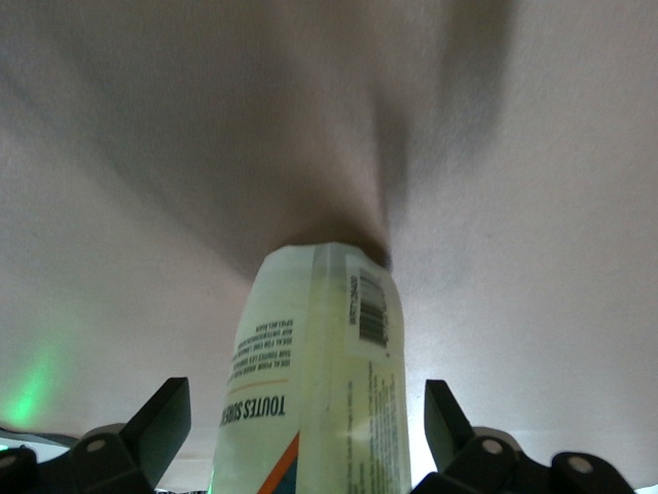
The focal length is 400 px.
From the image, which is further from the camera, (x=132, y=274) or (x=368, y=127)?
(x=132, y=274)

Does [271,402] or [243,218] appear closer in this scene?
[271,402]

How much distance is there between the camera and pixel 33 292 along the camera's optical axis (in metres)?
0.222

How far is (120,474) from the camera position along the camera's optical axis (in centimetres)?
8.7

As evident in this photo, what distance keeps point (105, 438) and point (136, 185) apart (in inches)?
3.51

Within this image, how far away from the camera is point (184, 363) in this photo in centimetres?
30.4

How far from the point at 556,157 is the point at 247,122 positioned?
0.104 meters

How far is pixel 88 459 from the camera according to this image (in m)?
0.098

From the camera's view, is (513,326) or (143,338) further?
(143,338)

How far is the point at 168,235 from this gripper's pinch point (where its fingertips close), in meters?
0.094

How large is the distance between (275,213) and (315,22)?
0.252 feet

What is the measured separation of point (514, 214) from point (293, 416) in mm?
112

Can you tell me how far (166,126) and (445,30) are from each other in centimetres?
8.9

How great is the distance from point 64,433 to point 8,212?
51.2cm

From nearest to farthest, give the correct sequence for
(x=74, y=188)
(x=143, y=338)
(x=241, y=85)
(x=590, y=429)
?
(x=241, y=85) → (x=74, y=188) → (x=143, y=338) → (x=590, y=429)

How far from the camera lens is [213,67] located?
11.3cm

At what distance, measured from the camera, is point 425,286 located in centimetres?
20.3

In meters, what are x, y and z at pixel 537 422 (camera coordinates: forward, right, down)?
(0.406, 0.210, 0.175)

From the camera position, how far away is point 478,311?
22.2 cm

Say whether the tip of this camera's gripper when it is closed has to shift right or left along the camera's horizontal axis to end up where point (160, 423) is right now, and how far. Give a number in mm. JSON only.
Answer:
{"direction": "left", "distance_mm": 44}

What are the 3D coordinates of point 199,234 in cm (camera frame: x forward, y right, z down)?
(17.4, -5.8, -0.8)

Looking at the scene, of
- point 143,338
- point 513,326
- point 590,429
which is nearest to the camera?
point 513,326

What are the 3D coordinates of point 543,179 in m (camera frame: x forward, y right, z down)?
(0.142, 0.076, -0.026)

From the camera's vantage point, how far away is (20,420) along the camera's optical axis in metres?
0.484

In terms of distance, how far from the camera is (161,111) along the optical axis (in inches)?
4.92

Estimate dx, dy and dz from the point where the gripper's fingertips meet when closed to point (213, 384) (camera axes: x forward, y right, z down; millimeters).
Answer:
(176, -92, 52)

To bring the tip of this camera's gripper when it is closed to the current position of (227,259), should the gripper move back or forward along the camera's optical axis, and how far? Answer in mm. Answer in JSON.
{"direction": "forward", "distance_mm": 26}
